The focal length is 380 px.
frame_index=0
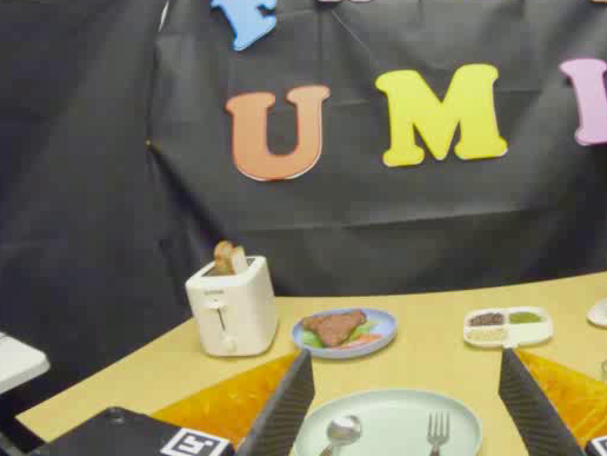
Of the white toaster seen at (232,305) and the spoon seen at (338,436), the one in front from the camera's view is the spoon.
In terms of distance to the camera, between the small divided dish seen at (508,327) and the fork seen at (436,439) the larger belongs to the small divided dish.
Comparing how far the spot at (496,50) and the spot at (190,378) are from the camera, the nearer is the spot at (190,378).
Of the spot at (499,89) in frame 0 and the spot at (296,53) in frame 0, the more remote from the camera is the spot at (296,53) in frame 0.
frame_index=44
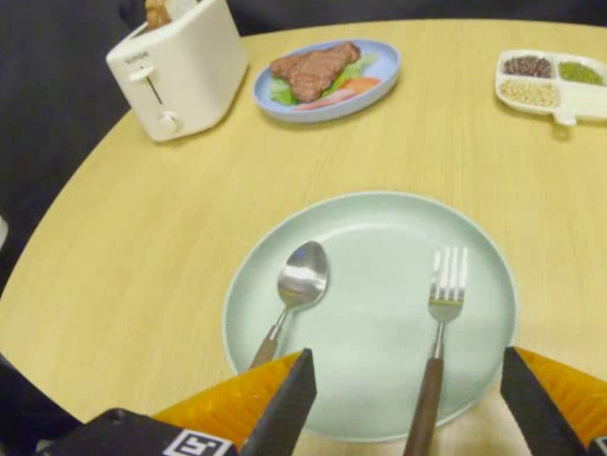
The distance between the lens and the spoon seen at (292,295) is two hundred eighty-five millimetres.
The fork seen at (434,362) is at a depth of two hundred twelve millimetres.
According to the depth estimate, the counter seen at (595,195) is two hundred sixty-one millimetres from the camera.
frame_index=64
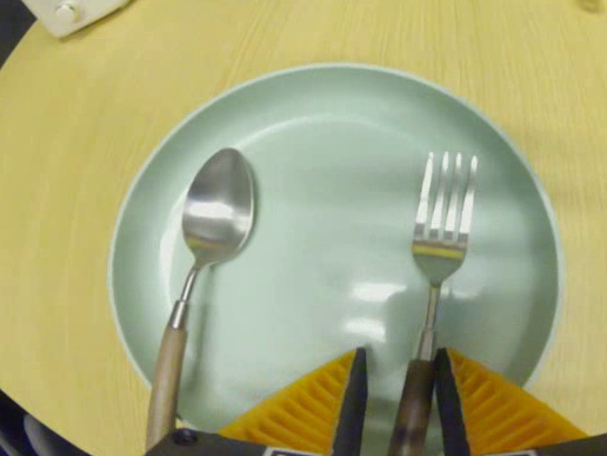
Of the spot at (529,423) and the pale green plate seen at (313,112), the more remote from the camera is the pale green plate seen at (313,112).
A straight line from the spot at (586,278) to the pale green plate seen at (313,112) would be one hundred sixty-eight millimetres long.
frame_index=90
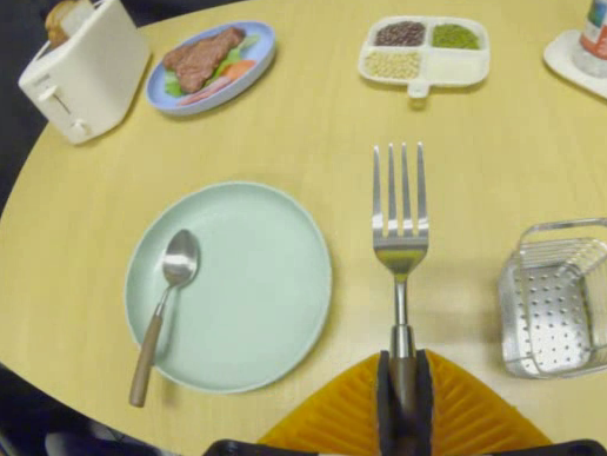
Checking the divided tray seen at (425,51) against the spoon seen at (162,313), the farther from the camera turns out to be the divided tray.
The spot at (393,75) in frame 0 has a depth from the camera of nine hundred forty-eight millimetres.
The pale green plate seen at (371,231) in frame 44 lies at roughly three hundred five millimetres from the camera.
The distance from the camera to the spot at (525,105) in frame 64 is one hundred seventy-two millimetres.
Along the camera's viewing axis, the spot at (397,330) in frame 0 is seven hundred one millimetres out.
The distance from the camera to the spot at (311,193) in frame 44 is three hundred sixty-five millimetres.
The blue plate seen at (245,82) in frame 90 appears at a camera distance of four hundred forty-six millimetres.
